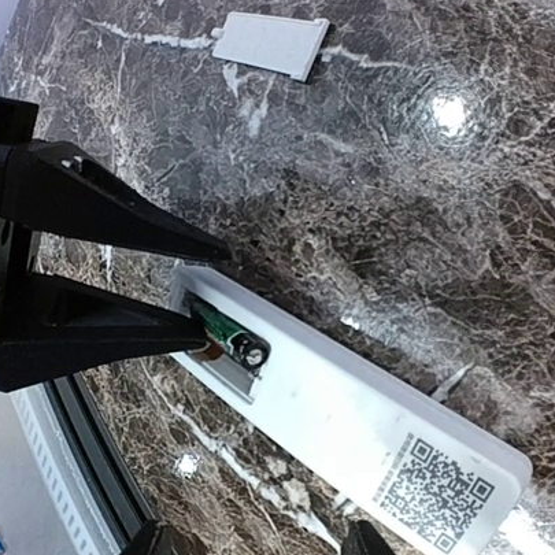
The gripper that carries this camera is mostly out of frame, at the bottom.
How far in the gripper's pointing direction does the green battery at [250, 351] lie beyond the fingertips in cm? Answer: 7.0 centimetres.
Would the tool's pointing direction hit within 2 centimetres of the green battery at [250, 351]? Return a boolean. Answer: True
